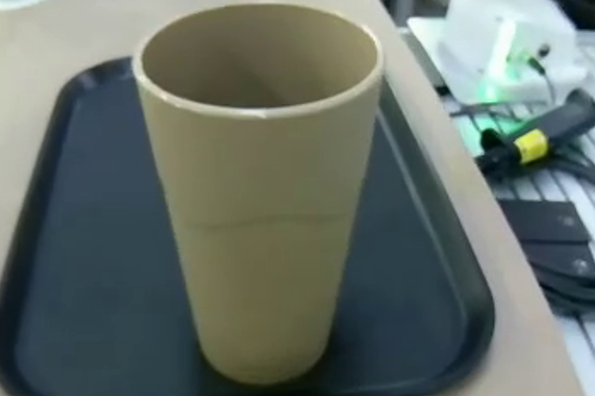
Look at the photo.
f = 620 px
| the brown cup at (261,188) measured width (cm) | 7.4 |
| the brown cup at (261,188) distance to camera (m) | 0.195 |
